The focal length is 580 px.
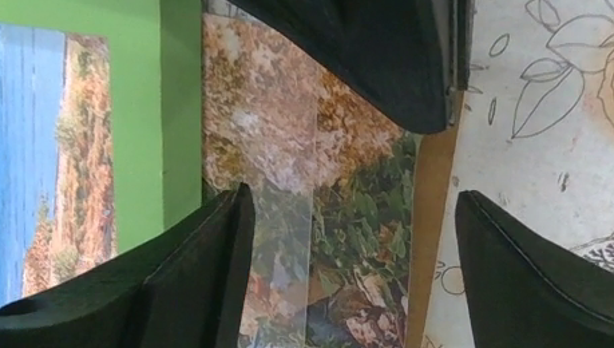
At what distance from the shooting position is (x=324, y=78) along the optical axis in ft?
0.579

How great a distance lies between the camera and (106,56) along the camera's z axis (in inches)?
8.40

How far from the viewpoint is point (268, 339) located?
0.216m

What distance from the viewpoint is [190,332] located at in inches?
3.95

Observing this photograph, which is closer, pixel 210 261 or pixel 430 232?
pixel 210 261

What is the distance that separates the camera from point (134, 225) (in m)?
0.202

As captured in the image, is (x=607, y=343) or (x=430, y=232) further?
(x=430, y=232)

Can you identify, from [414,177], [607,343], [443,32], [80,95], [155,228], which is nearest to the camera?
[607,343]

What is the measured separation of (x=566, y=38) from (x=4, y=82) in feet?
0.702

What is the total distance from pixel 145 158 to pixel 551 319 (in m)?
0.147

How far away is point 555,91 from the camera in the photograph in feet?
0.498

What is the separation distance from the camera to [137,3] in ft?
0.558

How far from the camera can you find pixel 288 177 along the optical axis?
19.3 centimetres

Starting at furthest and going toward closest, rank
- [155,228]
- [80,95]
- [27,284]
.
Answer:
1. [27,284]
2. [80,95]
3. [155,228]

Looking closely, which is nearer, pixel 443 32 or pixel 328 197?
pixel 443 32

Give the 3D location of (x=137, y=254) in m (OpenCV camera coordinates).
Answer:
(-0.028, 0.013, 0.101)

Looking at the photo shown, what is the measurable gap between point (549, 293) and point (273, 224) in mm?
131

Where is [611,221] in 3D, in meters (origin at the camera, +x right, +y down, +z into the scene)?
(0.085, 0.013, 0.154)

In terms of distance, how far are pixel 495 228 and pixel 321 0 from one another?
0.057 m

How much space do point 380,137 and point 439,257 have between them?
1.66 inches

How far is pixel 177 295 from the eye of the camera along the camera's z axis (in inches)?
3.64

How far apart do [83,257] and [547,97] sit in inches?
7.57

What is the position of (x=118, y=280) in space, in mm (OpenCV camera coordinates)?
(-28, 15, 89)
